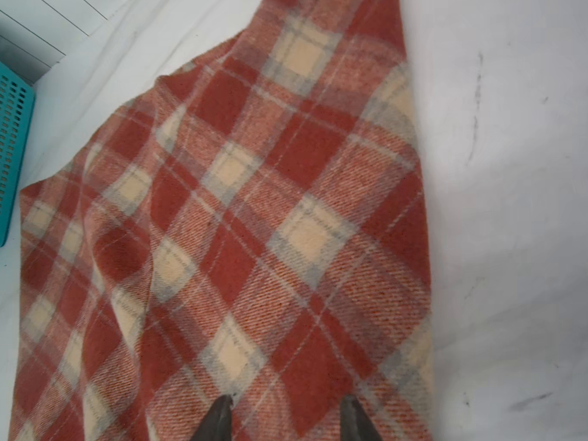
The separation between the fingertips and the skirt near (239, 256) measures 12 cm.
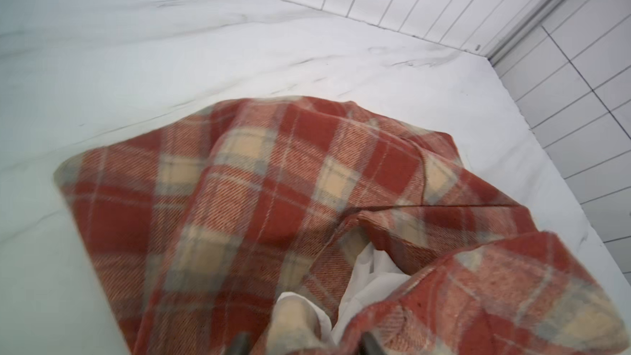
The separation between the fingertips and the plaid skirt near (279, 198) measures 13 cm.
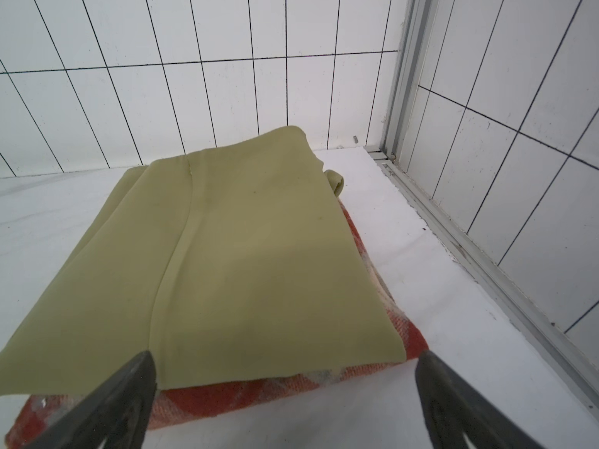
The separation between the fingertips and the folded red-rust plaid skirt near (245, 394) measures 8 cm.
